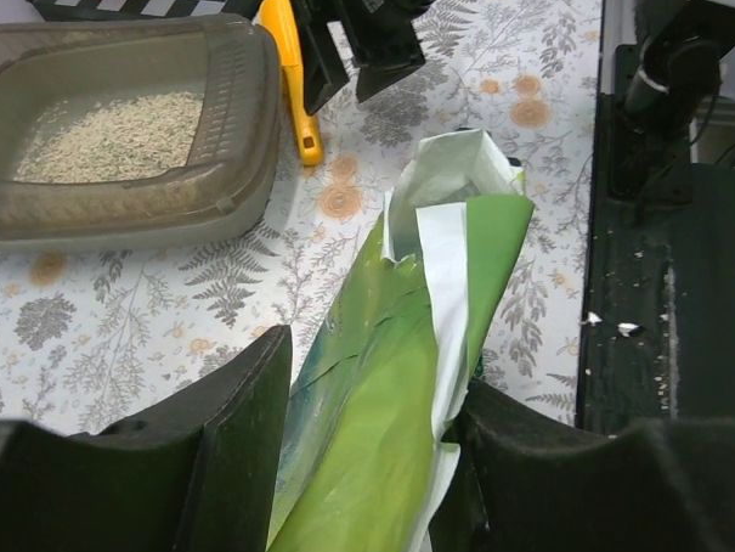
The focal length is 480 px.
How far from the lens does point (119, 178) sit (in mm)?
497

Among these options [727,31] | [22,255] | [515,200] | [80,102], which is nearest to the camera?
[515,200]

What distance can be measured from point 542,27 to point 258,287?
444 millimetres

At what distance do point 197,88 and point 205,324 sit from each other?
0.998ft

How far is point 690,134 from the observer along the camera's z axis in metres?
0.47

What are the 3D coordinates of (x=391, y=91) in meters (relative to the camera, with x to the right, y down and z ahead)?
(0.027, -0.208, 0.541)

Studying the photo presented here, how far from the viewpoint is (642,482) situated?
0.04 meters

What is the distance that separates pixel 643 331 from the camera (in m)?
0.40

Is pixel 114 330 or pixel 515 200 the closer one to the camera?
pixel 515 200

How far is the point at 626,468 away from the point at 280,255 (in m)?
0.44

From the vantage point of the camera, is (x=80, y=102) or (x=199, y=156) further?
(x=80, y=102)

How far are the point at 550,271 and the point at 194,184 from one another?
1.037 feet

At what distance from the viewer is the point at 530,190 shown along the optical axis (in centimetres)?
46.4

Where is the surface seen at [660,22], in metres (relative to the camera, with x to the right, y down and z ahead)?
(0.226, -0.195, 0.374)

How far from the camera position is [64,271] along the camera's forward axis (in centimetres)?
48.0

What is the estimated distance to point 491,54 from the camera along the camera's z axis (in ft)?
1.81

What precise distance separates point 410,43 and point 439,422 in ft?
1.36

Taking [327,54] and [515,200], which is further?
[327,54]

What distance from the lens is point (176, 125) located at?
0.53 metres

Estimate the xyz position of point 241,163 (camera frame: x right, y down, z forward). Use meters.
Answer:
(-0.110, -0.097, 0.410)

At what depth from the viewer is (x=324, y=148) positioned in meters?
0.52

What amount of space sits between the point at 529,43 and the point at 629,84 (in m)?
0.12

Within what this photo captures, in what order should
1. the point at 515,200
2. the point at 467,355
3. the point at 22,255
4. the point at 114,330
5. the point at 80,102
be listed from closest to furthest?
the point at 467,355, the point at 515,200, the point at 114,330, the point at 22,255, the point at 80,102
